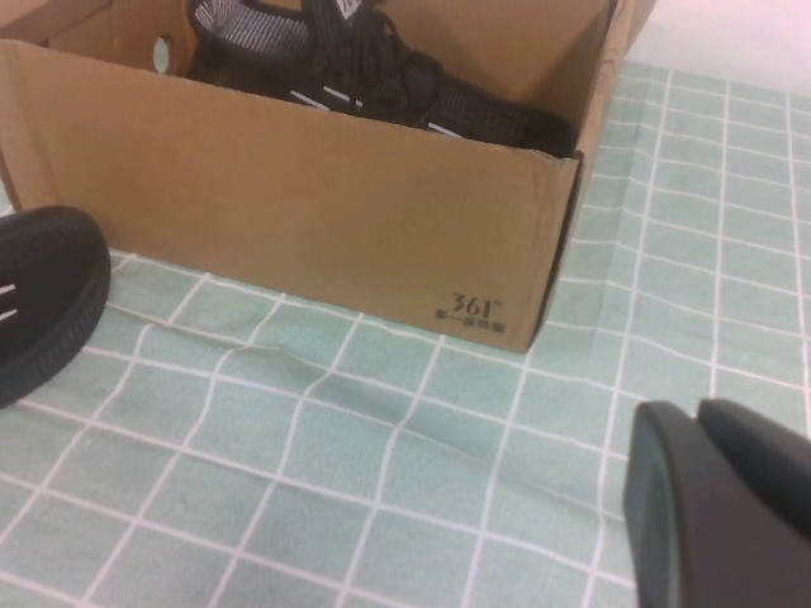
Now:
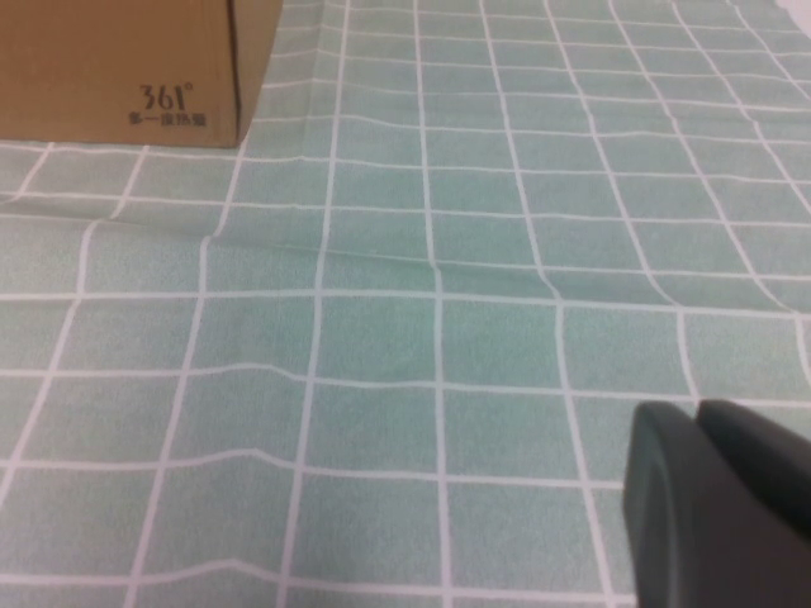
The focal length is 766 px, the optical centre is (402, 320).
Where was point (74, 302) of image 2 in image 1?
[366, 516]
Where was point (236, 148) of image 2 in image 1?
[524, 355]
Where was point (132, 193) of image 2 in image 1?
[425, 391]
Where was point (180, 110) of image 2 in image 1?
[483, 317]
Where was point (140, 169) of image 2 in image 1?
[434, 362]
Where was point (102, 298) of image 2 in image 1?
[390, 518]
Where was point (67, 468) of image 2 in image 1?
out of view
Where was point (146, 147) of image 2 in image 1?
[442, 337]
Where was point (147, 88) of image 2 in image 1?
[460, 296]
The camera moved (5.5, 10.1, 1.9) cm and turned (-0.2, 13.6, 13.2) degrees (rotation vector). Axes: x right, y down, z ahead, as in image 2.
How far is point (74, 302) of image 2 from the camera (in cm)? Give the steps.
Same point in image 1: (366, 516)
Lens distortion: small
With the camera's turn undone = (366, 516) rotated by (0.2, -13.6, -13.2) degrees = (228, 544)
Disparity in y = 544 - 302 = 242 px
Pixels from centre = 544 - 320 = 224 px
Depth = (focal length * move down - pixels from centre * move ahead) / disparity = (766 * 10.1 - 224 * 1.9) / 242 = (7736.6 - 425.6) / 242 = 7311 / 242 = 30.2 cm
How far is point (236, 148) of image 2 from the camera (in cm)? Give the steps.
Same point in image 1: (524, 355)
Lens distortion: small
With the camera's turn undone = (524, 355) rotated by (0.2, -13.6, -13.2) degrees = (347, 344)
Disparity in y = 344 - 148 = 196 px
Pixels from centre = 344 - 320 = 24 px
Depth = (focal length * move down - pixels from centre * move ahead) / disparity = (766 * 10.1 - 24 * 1.9) / 196 = (7736.6 - 45.6) / 196 = 7691 / 196 = 39.2 cm
